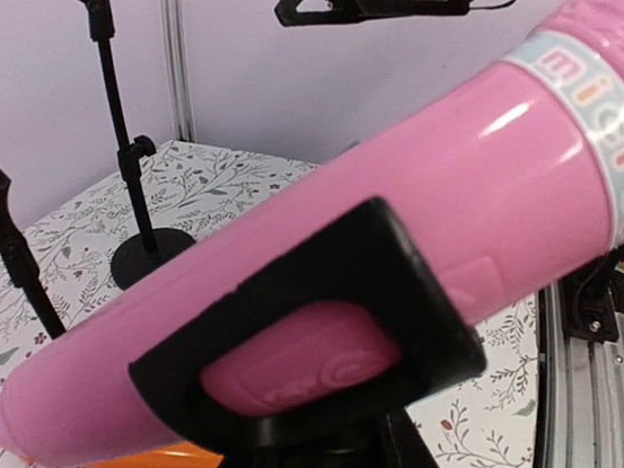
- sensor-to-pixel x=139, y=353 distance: 6 centimetres
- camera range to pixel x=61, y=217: 53 centimetres
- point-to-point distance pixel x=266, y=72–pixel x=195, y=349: 70 centimetres
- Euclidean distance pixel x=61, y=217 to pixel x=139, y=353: 60 centimetres
